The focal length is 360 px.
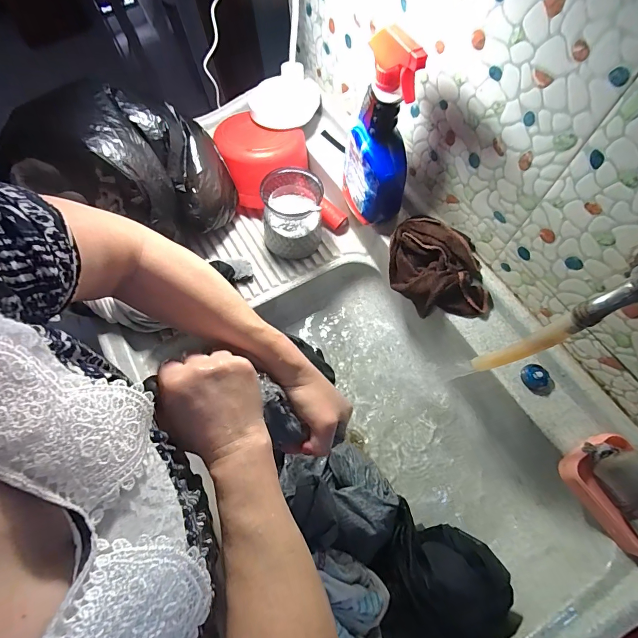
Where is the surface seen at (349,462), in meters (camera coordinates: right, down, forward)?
(0.047, 0.226, 0.563)

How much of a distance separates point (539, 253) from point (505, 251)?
0.052 meters

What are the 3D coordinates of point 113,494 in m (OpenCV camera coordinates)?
(-0.115, 0.098, 0.200)

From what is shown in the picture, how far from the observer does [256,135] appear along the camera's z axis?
0.640 m

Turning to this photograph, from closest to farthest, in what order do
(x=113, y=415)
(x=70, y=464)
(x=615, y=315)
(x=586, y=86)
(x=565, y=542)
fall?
1. (x=70, y=464)
2. (x=113, y=415)
3. (x=586, y=86)
4. (x=615, y=315)
5. (x=565, y=542)

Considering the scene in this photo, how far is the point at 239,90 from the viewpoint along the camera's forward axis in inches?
28.18

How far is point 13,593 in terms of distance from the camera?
152 mm

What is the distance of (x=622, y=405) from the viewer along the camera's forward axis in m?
0.455

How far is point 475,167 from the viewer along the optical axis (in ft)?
1.538

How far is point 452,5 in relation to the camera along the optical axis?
380mm

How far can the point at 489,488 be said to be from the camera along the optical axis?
1.956 ft

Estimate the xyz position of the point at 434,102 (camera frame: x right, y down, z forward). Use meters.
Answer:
(0.152, -0.285, 0.471)

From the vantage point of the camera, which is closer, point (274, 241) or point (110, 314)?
point (110, 314)

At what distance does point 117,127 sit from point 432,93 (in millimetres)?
421

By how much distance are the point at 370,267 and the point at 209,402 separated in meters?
0.458

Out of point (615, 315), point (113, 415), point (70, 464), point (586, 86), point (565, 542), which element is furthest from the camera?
point (565, 542)

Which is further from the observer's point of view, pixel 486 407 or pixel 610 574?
pixel 486 407

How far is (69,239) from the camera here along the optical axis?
245 millimetres

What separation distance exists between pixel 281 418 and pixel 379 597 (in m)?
0.283

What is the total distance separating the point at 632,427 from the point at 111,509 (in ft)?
1.857

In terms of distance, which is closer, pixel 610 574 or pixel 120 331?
pixel 610 574

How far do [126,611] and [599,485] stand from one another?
498 millimetres

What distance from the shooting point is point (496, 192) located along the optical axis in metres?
0.460
